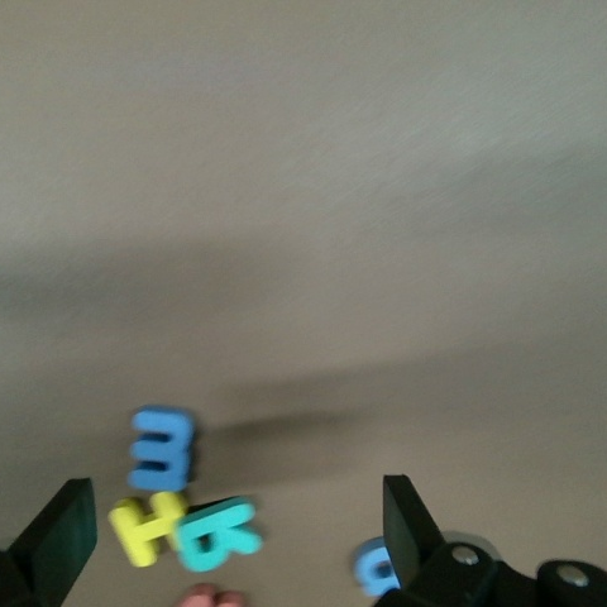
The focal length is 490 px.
<question>If the small blue letter seen at (377, 565) and the teal letter seen at (219, 531) were packed into a tray keeping their left-to-right order from the photo, which end would the teal letter seen at (219, 531) go in, right or left?</question>
<answer>Left</answer>
<question>Once the image is turned upside down by a half-turn rotation, is the small blue letter seen at (377, 565) on the left or right of the teal letter seen at (219, 531)?</question>
<answer>Left</answer>
